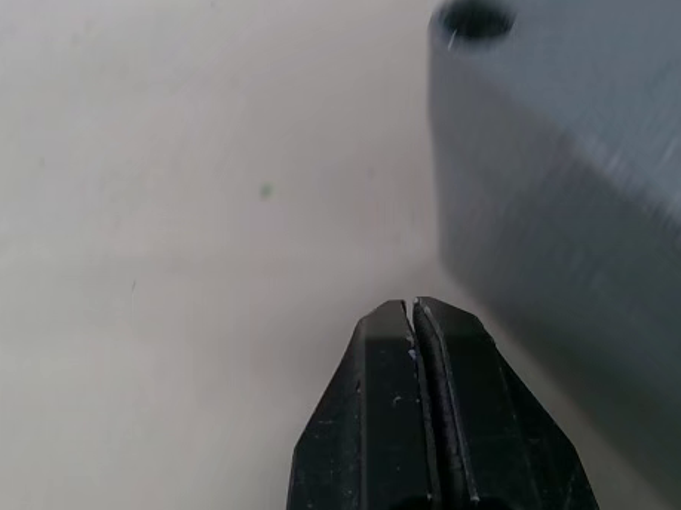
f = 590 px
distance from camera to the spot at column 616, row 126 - 5.7 centimeters
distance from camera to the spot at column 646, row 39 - 6.2 centimeters
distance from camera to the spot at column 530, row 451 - 6.0 centimeters
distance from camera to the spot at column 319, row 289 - 10.6 centimeters
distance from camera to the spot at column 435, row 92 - 7.3 centimeters
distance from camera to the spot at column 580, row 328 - 7.5 centimeters
